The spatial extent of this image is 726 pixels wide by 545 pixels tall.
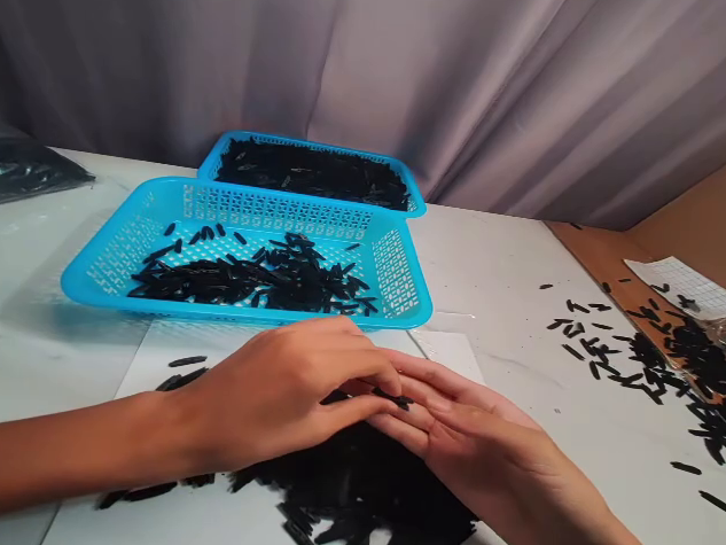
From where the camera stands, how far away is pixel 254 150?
458 mm

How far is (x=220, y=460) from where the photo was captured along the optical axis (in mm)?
176

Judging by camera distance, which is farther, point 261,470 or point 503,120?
point 503,120

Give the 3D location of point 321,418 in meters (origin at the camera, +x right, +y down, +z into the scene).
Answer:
(-0.022, 0.101, 0.200)

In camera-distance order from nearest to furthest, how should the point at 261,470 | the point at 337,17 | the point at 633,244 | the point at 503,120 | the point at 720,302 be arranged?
the point at 261,470 < the point at 337,17 < the point at 503,120 < the point at 720,302 < the point at 633,244

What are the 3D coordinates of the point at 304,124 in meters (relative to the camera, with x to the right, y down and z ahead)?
(-0.085, -0.284, 0.485)

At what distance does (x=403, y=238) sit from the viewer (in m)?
0.388

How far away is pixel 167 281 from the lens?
323 millimetres

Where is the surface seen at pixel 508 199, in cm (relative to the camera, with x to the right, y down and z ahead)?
(24.1, -16.3, 59.6)

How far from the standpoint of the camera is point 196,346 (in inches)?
11.47

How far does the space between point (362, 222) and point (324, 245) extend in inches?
2.33

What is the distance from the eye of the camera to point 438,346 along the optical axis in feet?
1.184

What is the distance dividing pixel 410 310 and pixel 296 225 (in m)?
0.189

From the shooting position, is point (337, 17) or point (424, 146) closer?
point (337, 17)

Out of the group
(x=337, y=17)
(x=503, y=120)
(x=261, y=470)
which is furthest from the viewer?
(x=503, y=120)

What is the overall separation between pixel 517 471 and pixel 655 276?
549 mm

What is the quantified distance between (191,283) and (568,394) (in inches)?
15.06

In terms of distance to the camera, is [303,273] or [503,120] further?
[503,120]

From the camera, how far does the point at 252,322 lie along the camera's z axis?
0.321 meters

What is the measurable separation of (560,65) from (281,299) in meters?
0.472

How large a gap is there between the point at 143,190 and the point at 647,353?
0.596 m

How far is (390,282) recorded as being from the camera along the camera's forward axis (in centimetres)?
37.5

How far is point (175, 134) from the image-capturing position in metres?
0.458
